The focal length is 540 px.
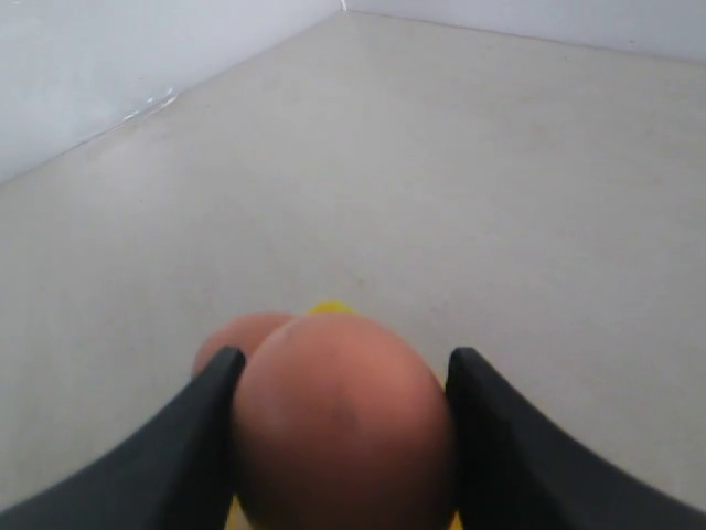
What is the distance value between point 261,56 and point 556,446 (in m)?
0.632

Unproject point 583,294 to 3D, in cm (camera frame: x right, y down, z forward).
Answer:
(8.9, 2.0, 21.0)

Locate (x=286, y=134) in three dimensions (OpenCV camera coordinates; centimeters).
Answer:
(-5.2, -8.6, 43.7)

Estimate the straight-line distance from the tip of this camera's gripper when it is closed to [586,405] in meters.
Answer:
0.095

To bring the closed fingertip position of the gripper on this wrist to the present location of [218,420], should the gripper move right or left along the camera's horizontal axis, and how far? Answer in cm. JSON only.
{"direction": "left", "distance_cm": 2.2}

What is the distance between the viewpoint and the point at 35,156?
0.578 m

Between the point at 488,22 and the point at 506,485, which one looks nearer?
the point at 506,485

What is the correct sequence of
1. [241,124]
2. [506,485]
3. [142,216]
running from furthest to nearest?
[241,124] → [142,216] → [506,485]

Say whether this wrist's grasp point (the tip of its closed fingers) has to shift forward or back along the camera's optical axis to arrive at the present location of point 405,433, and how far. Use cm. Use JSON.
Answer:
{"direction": "back", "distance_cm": 3.2}

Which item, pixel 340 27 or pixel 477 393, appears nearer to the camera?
pixel 477 393

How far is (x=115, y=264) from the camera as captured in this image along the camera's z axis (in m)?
0.357

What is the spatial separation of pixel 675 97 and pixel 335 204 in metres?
0.194

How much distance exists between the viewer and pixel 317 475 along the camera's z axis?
0.084 metres

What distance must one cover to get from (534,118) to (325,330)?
0.890ft

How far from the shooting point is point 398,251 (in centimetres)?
26.9

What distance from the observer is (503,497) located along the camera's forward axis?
8.3cm

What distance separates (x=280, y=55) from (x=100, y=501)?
0.610 metres

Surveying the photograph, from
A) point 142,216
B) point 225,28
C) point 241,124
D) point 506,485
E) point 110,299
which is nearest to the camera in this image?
point 506,485

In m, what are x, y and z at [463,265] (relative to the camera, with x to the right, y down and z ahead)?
(0.051, 0.011, 0.246)

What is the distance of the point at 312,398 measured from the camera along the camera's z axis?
0.087m

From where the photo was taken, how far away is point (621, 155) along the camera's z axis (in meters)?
0.272

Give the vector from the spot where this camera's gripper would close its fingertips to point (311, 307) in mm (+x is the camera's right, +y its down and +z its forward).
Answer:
(-18, -1, 136)

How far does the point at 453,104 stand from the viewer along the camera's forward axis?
1.239 feet

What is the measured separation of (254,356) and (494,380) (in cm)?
4.5

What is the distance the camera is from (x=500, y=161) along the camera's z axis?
0.303 m

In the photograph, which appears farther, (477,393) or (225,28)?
(225,28)

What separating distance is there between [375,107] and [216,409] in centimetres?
35.3
